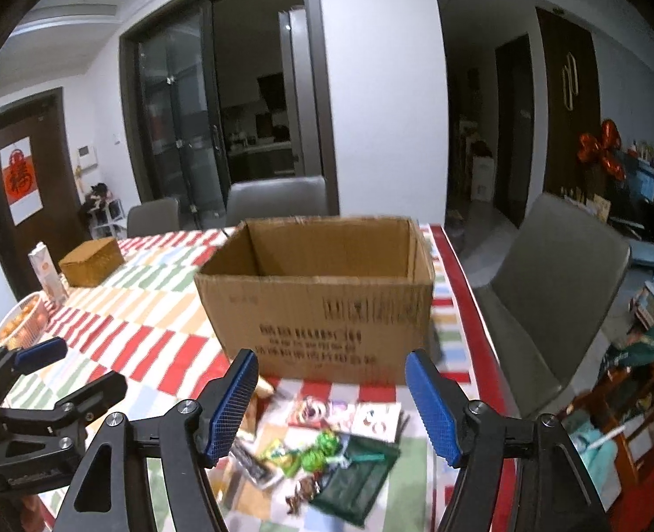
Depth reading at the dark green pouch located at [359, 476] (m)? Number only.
0.19
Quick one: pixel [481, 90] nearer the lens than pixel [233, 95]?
Yes.
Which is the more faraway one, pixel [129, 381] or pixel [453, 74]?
pixel [453, 74]
